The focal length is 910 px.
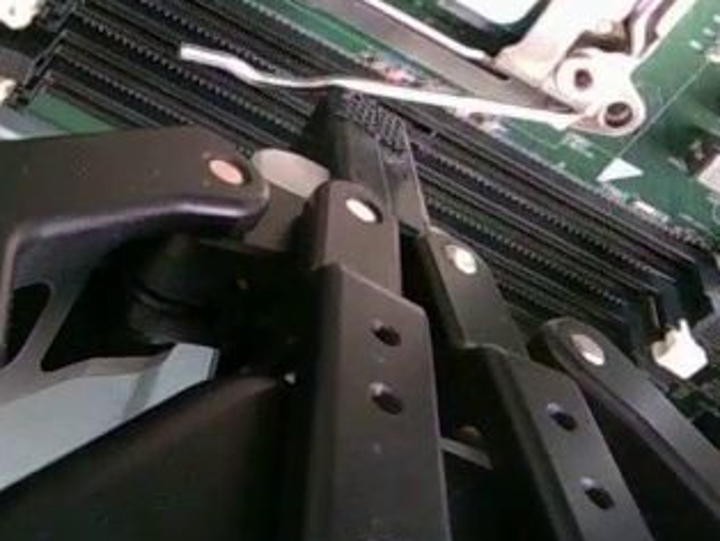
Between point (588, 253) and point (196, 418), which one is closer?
point (196, 418)

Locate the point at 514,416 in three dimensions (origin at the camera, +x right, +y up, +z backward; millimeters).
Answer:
(15, -15, -95)

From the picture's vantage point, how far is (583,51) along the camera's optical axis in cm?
15.7

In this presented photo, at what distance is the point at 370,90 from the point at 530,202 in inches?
1.60

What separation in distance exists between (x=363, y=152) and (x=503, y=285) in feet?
0.22

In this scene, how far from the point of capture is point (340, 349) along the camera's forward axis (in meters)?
0.09

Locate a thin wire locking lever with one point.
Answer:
(248,72)

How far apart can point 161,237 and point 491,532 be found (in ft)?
0.16

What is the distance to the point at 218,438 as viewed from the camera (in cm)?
8.0

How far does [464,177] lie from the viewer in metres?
0.18

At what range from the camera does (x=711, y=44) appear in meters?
0.16

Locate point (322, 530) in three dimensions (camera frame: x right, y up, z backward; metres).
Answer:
(-0.003, -0.019, -0.068)

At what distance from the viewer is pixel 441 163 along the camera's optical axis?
0.585 feet

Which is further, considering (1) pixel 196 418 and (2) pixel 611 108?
(2) pixel 611 108

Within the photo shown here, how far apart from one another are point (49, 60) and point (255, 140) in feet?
0.14

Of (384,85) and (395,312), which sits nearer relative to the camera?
(395,312)

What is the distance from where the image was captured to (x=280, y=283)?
113mm

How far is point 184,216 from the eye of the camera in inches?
4.12
